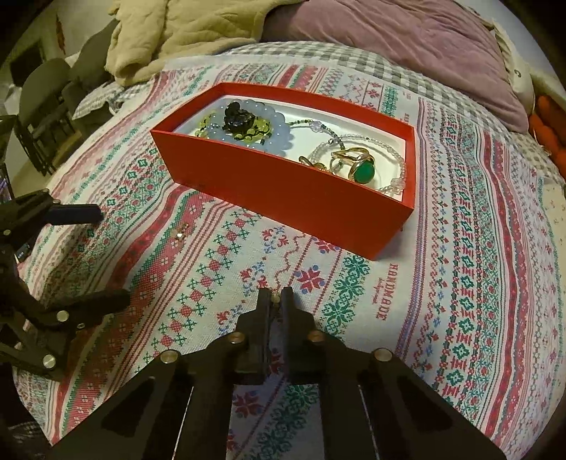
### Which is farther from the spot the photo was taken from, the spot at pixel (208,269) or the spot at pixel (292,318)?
That's the spot at pixel (208,269).

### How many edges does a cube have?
12 edges

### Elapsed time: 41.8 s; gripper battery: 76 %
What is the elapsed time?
41.8 s

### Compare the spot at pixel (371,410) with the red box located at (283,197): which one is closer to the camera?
The spot at pixel (371,410), by the look of it.

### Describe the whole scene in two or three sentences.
An orange-red box with jewelry inside sits on a patterned cloth with red, green and white designs. Black gripper fingers reach in from the bottom and the left, and a fine chain lies on the cloth near the bottom ones. Yellow and mauve fabric can be seen at the back, with a dark chair at the upper left.

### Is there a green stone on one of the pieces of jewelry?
Yes, one of the gold-colored pieces has a green stone.

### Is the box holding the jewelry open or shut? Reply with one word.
Open

